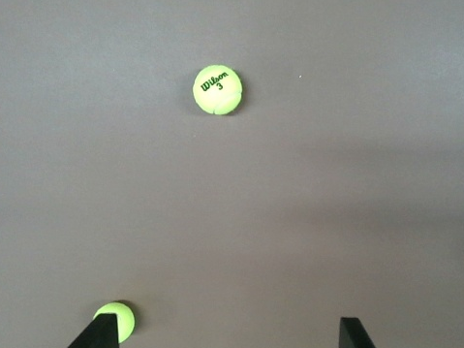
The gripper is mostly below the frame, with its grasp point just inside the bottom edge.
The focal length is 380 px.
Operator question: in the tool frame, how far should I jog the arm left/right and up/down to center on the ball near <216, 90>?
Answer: Shift 4.0 centimeters to the left and 17.4 centimeters up.
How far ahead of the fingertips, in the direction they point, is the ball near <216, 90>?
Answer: 36.2 centimeters in the pointing direction.
